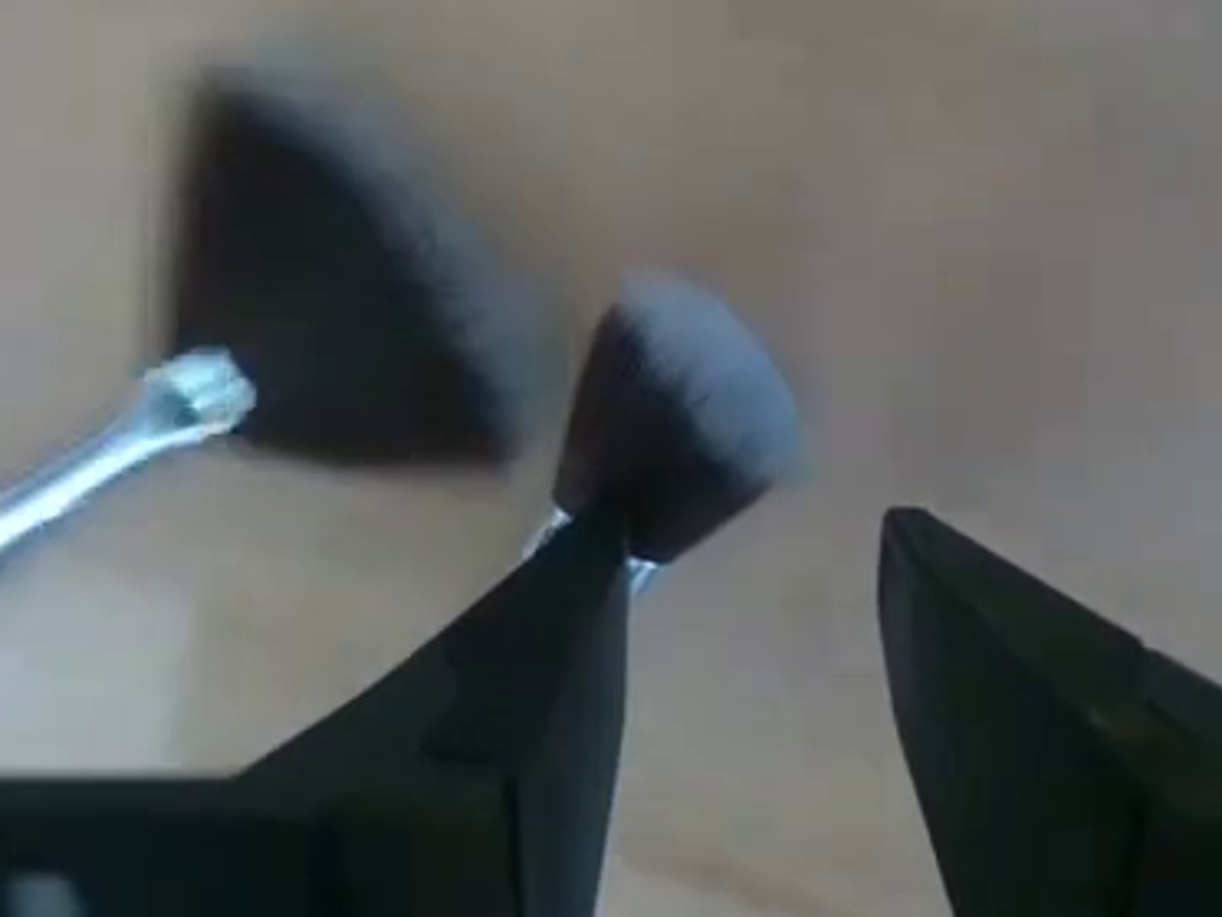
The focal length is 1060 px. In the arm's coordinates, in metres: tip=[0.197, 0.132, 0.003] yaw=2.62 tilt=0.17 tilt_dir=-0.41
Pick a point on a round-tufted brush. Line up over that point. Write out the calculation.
Round-tufted brush: pixel (681, 419)
Going straight down, the gripper lands at: (775, 515)
Error right in the image ≈ -0.010 m
Error up in the image ≈ 0.011 m
Image right, in the arm's axes = (cos(yaw), sin(yaw)) = (cos(2.62), sin(2.62)) = (-0.867, 0.498)
Image up, in the arm's axes = (-sin(yaw), cos(yaw)) = (-0.498, -0.867)
Move = error right × image right + error up × image up = -0.010 × (-0.867, 0.498) + 0.011 × (-0.498, -0.867) = (0.003, -0.015) m
Goal = tip + move = (0.197, 0.132) + (0.003, -0.015) = (0.200, 0.117) m
Length of the move = √(0.003² + (-0.015)²) = 0.015 m
Lined up before moving (within 0.02 m)? 0.015 < 0.02, so yes
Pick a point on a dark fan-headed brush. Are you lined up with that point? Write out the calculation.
Dark fan-headed brush: pixel (333, 317)
Going straight down, the gripper lands at: (775, 515)
Error right in the image ≈ -0.046 m
Error up in the image ≈ 0.021 m
Image right, in the arm's axes = (cos(yaw), sin(yaw)) = (cos(2.62), sin(2.62)) = (-0.867, 0.498)
Image up, in the arm's axes = (-sin(yaw), cos(yaw)) = (-0.498, -0.867)
Move = error right × image right + error up × image up = -0.046 × (-0.867, 0.498) + 0.021 × (-0.498, -0.867) = (0.029, -0.041) m
Goal = tip + move = (0.197, 0.132) + (0.029, -0.041) = (0.226, 0.091) m
Length of the move = √(0.029² + (-0.041)²) = 0.050 m
Lined up (within 0.02 m)? 0.050 ≥ 0.02, so no
